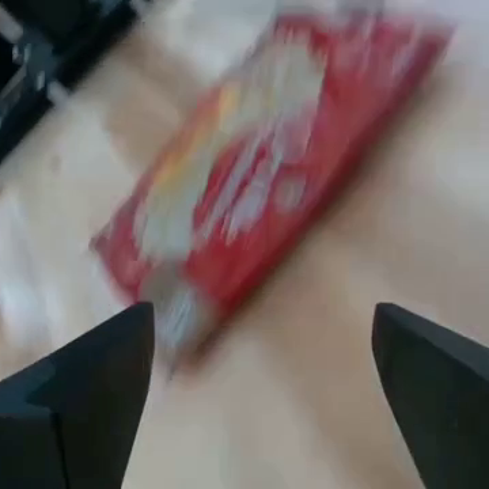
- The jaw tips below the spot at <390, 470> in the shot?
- No.
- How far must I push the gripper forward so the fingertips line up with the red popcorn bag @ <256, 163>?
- About 7.8 cm, forward only.
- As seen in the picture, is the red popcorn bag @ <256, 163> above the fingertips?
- Yes.
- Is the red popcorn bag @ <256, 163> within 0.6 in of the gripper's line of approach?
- no
